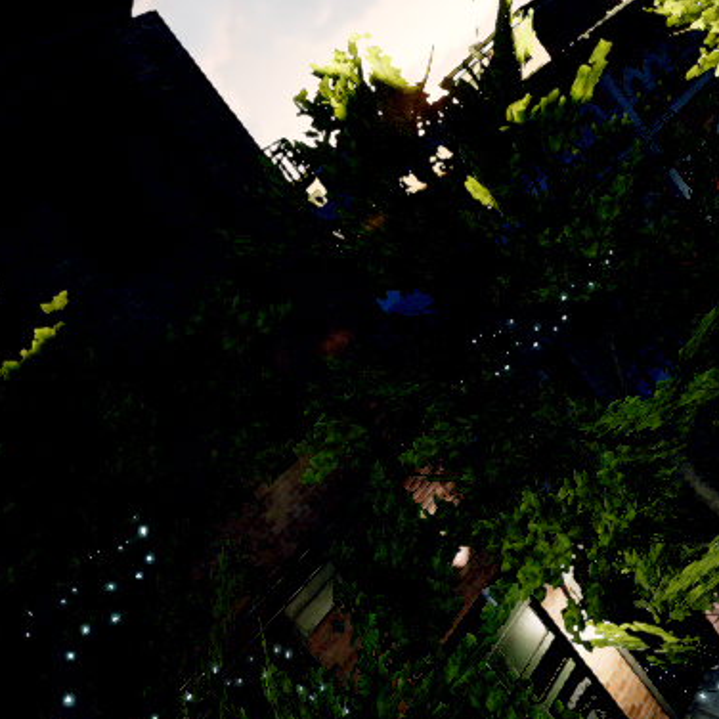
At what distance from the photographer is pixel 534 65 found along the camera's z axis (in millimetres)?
48189

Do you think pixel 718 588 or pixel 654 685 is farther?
pixel 654 685

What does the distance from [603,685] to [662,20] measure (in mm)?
13683

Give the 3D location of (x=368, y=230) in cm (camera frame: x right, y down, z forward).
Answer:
(8, -121, 546)

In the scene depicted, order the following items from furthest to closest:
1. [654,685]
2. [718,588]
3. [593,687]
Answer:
[654,685] → [593,687] → [718,588]

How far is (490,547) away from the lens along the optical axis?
16.9ft

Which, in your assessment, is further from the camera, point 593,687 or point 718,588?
point 593,687

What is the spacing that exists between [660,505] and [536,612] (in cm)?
421

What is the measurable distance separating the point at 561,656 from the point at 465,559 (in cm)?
221

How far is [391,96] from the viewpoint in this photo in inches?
191

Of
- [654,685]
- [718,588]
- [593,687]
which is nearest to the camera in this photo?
[718,588]

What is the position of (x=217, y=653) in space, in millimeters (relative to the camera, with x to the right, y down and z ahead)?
(-850, 1704, 3951)

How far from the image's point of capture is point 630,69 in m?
13.9

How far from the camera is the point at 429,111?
4.83m

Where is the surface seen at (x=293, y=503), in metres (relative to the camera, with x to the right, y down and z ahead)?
(-0.81, 1.70, 7.90)

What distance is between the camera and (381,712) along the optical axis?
8.67 feet

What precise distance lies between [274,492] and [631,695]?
241 inches

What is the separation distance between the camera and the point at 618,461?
16.9 ft

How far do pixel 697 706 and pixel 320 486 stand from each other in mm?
7200

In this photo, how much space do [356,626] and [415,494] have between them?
4067 mm

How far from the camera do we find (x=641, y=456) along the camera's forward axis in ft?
18.0

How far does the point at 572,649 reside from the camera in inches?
368
